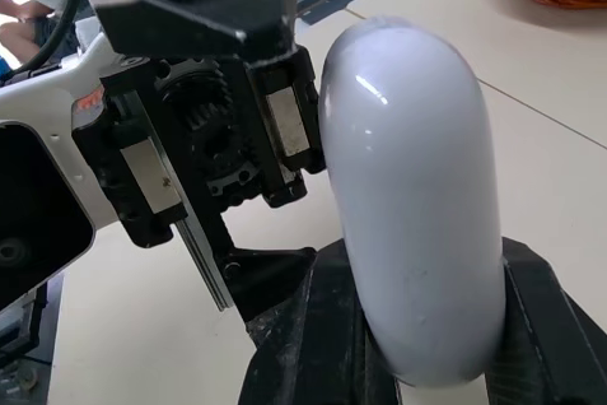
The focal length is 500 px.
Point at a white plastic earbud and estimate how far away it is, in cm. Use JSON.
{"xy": [405, 119], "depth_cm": 6.1}
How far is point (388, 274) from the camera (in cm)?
6.6
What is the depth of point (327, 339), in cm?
6.2
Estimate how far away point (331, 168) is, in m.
0.068
